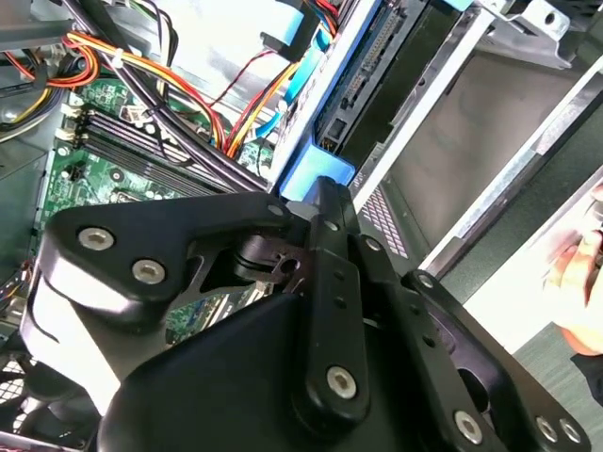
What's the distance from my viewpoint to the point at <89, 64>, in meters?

0.237 meters or so.

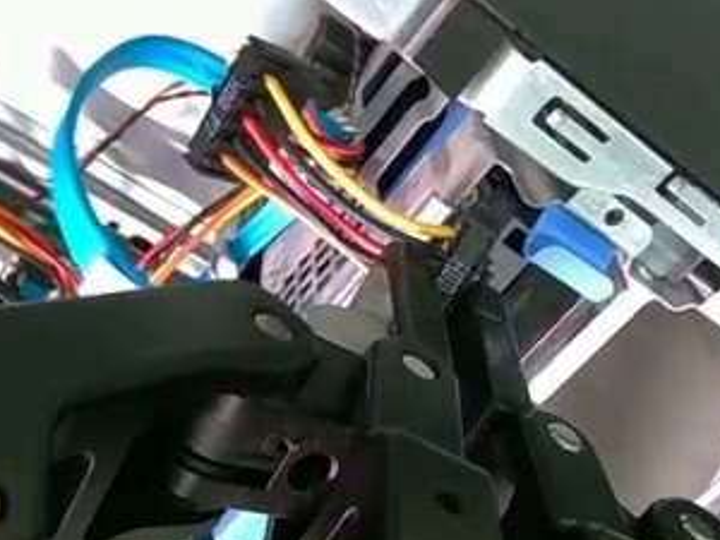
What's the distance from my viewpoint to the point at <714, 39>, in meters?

0.136 meters or so.

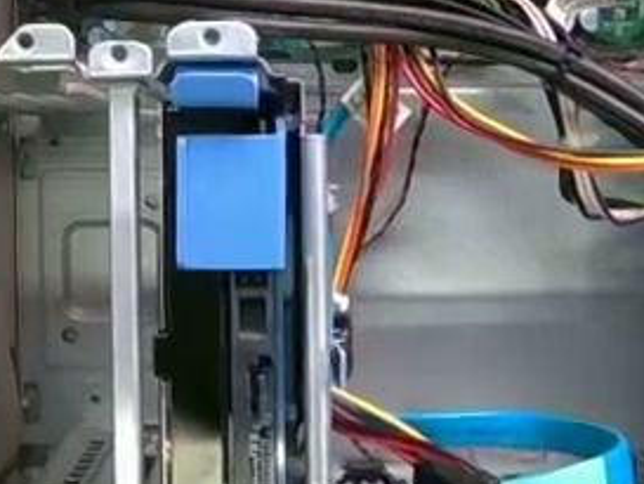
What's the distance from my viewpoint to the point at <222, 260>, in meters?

0.181 meters or so.

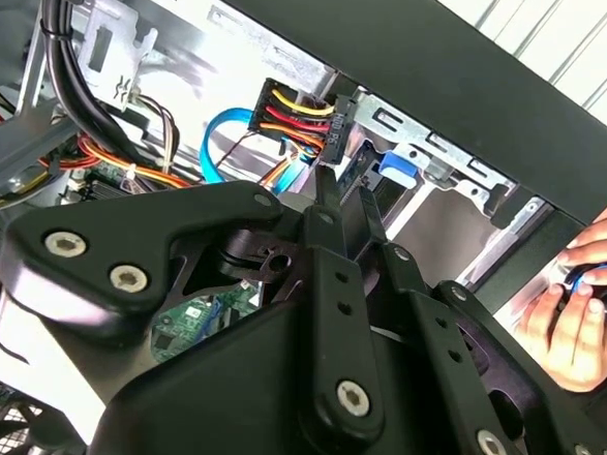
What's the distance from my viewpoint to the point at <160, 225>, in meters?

0.086 meters or so.

